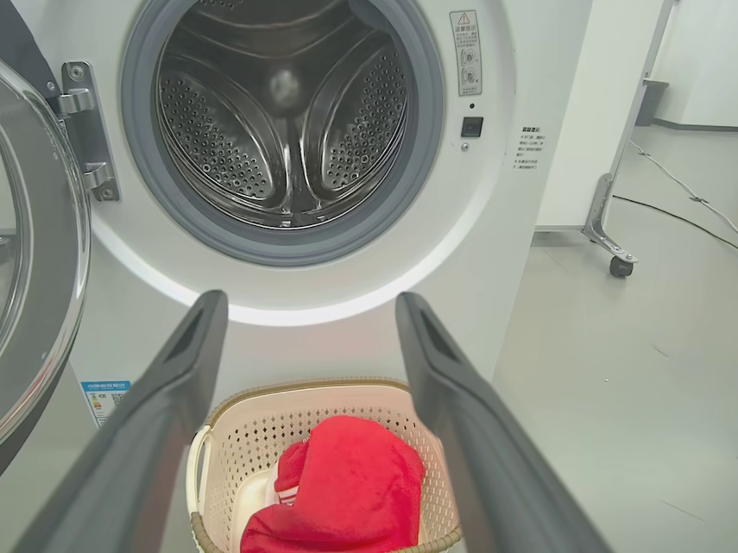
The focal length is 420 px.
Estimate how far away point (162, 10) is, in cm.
37.1
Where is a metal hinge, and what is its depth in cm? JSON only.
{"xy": [78, 105], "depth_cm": 38.1}
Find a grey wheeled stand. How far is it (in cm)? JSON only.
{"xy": [623, 260], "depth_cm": 101.1}
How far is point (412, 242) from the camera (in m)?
0.483
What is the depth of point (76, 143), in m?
0.409
